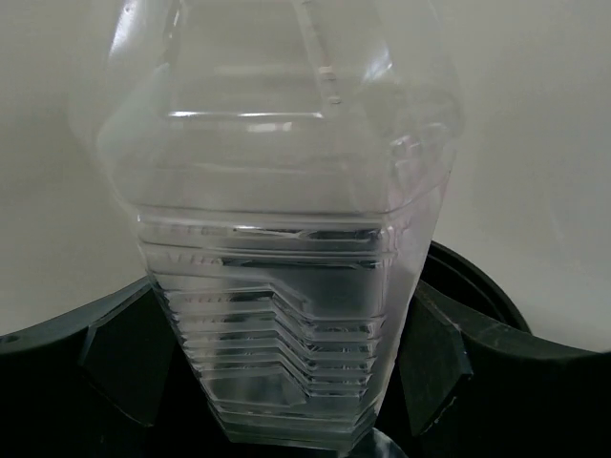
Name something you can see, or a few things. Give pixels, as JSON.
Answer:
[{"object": "clear bottle", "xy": [286, 219]}]

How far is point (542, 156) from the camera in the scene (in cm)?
41.1

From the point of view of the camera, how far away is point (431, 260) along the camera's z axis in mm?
278

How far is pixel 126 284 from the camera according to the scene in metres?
0.40

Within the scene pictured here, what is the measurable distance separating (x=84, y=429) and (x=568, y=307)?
0.57 meters

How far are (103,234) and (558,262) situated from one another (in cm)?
52.4

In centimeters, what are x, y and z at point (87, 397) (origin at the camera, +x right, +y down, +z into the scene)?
(-4.7, 3.7, 8.3)

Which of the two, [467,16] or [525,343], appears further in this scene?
[467,16]

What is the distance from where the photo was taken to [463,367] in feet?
0.25

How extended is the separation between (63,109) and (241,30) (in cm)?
20.0

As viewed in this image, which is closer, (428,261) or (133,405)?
(133,405)

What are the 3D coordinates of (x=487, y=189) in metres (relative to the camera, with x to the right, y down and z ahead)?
(0.239, -0.055, 0.471)

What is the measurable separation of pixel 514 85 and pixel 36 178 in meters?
0.47

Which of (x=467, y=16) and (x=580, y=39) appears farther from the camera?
(x=467, y=16)

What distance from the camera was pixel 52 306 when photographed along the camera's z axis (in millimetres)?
348

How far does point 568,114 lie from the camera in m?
0.38

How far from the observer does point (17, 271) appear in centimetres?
31.6

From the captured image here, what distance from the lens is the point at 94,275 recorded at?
1.219 ft
